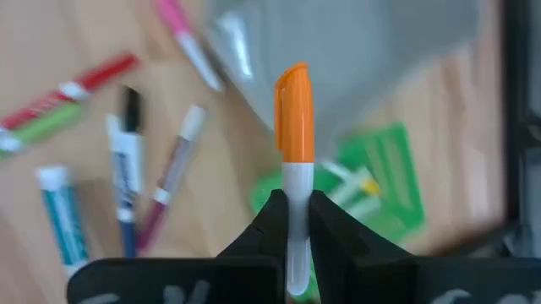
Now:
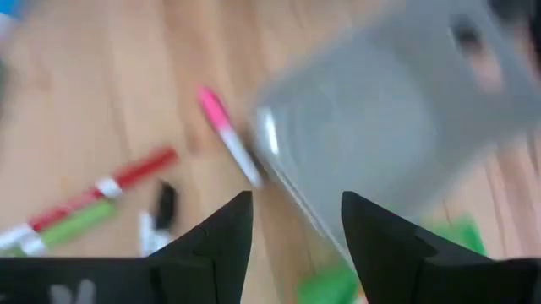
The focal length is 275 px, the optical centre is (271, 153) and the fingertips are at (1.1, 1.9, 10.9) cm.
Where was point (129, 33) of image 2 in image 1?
out of view
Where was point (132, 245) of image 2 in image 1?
[103, 143]
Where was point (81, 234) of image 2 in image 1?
[53, 133]
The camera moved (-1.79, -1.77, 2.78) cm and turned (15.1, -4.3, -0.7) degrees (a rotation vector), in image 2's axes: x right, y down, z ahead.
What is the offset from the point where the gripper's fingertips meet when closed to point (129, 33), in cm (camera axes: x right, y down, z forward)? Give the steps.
Match in image 1: out of view, so can't triangulate
Estimated depth ~ 21.9 cm
Right of the camera ~ -11.4 cm
Down from the camera ~ -9.7 cm
Offset = (right, down, depth) - fingertips = (-11.4, -9.7, 21.9) - (1.1, 1.9, 10.9) = (-12.5, -11.6, 11.0) cm
Between the fingers? no
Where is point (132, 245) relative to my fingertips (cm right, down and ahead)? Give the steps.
Match in image 1: (103, 143)
Lens distortion: small
With the camera's turn undone = (103, 143) rotated by (-15.1, 4.3, 0.7) degrees = (126, 214)
Shift in y = 214 - 245 = -31 px
Pixels from centre = 214 - 153 = 61 px
Depth = (focal length * move down - pixels from centre * move ahead) / shift = (275 * (-1.77) - 61 * 2.78) / (-31) = (-486.75 - 169.58) / (-31) = -656.33 / (-31) = 21.2 cm
Right of the camera = (x - centre x) * depth / focal length = (132 - 271) * 21.2 / 275 = -10.7 cm
Down from the camera = (y - centre y) * depth / focal length = (245 - 153) * 21.2 / 275 = 7.1 cm
Offset = (right, down, depth) - fingertips = (-10.7, 7.1, 21.2) - (1.1, 1.9, 10.9) = (-11.8, 5.2, 10.3) cm
Between the fingers? no
